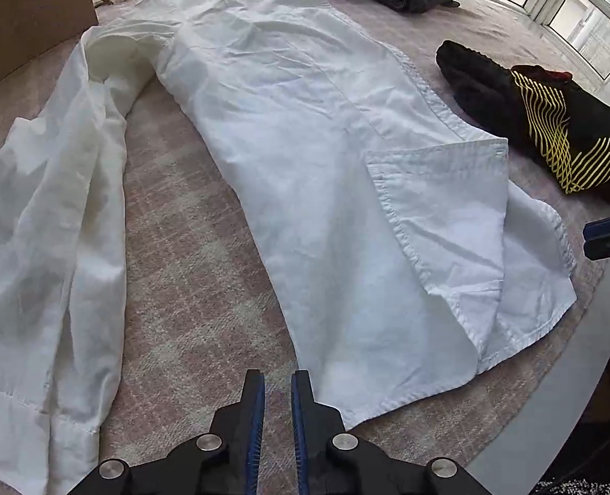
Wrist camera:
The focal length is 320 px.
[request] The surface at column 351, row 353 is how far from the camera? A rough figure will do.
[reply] Estimated at 15 centimeters.
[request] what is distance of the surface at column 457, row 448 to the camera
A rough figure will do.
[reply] Maybe 15 centimeters.
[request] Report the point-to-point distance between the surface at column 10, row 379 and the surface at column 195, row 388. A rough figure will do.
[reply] Around 11 centimeters, point to point.
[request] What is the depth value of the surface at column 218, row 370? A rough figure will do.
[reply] Close to 14 centimeters.
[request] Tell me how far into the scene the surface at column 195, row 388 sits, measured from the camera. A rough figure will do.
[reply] Its depth is about 14 centimeters.
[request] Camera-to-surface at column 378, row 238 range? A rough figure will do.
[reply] Around 18 centimeters.
